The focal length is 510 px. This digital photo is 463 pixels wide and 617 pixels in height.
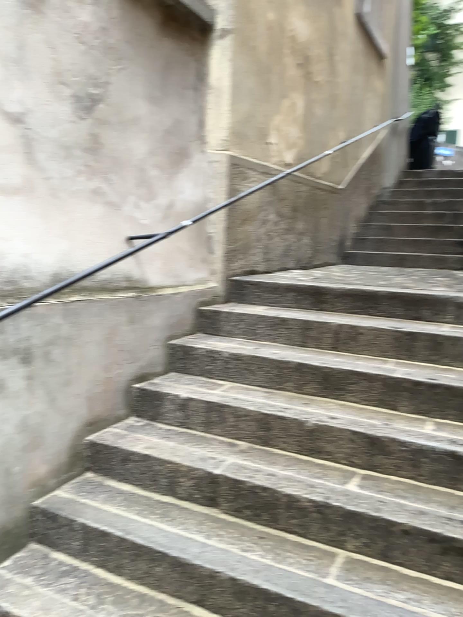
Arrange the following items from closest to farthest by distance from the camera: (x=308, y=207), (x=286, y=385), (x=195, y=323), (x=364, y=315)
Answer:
1. (x=286, y=385)
2. (x=364, y=315)
3. (x=195, y=323)
4. (x=308, y=207)

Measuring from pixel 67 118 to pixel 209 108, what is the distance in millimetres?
1065

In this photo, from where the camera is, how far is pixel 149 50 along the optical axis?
9.09 feet

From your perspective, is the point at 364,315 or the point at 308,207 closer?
the point at 364,315

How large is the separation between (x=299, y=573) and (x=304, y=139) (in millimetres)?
3674

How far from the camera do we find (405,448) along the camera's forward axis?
6.35 ft

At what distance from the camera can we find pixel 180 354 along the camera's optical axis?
269cm

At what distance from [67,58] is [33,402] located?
4.92 ft

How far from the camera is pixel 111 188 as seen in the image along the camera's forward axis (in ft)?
8.23

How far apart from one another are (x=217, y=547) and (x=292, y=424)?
0.58 m

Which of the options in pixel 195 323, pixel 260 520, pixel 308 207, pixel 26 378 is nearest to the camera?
pixel 260 520

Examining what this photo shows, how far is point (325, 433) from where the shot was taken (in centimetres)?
206

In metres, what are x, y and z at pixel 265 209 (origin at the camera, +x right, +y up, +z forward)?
(0.26, 0.68, 3.80)

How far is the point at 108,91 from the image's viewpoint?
251cm

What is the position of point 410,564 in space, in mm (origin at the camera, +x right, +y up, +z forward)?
(574, -840, 1640)

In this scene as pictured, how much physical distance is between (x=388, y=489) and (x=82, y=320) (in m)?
1.42

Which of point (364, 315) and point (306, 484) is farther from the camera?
point (364, 315)

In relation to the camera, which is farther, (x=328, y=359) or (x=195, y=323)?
(x=195, y=323)

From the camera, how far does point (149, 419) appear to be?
2420mm

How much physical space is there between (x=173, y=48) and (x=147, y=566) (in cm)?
265

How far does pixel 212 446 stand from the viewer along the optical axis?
2.19 meters

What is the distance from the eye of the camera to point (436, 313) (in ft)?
8.84

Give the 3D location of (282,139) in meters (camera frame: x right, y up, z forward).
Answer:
(0.40, 1.27, 4.02)
